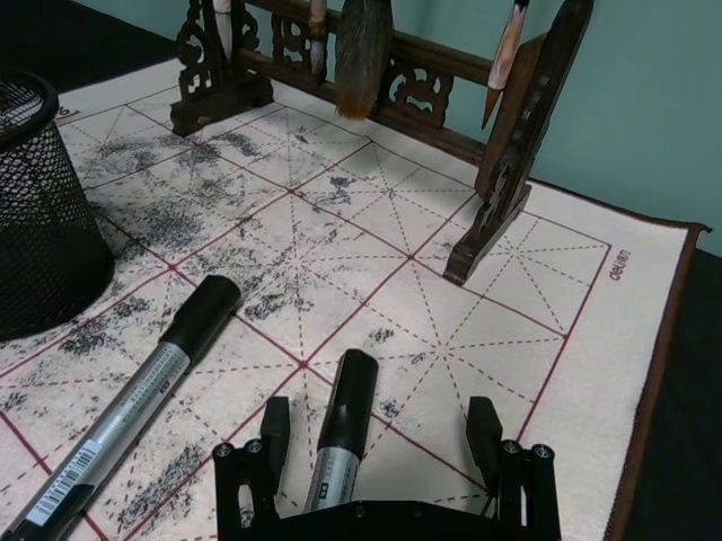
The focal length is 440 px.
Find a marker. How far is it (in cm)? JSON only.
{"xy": [63, 496], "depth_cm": 15.3}
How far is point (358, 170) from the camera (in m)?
0.341
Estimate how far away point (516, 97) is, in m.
0.229
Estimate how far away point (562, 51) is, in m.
0.207
